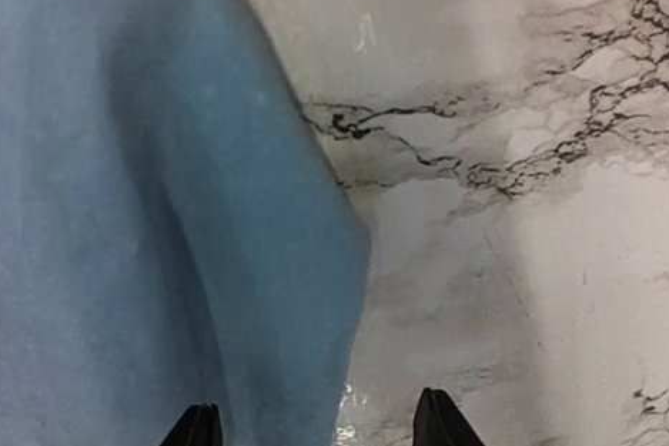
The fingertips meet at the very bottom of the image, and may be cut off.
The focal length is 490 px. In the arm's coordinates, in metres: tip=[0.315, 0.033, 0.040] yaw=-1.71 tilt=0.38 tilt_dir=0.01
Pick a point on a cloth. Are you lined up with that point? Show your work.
Cloth: at (111, 238)
Where the gripper would land: (308, 365)
Error right in the image ~ -0.049 m
Error up in the image ~ 0.035 m
Image right, in the arm's axes = (cos(yaw), sin(yaw)) = (cos(-1.71), sin(-1.71)) = (-0.139, -0.990)
Image up, in the arm's axes = (-sin(yaw), cos(yaw)) = (0.990, -0.139)
Move = error right * image right + error up * image up = -0.049 * (-0.139, -0.990) + 0.035 * (0.990, -0.139) = (0.041, 0.044) m
Target = tip + move = (0.315, 0.033) + (0.041, 0.044) = (0.356, 0.077) m
Distance to move = sqrt(0.041**2 + 0.044**2) = 0.060 m
Lined up (within 0.02 m)? 0.060 >= 0.02, so no
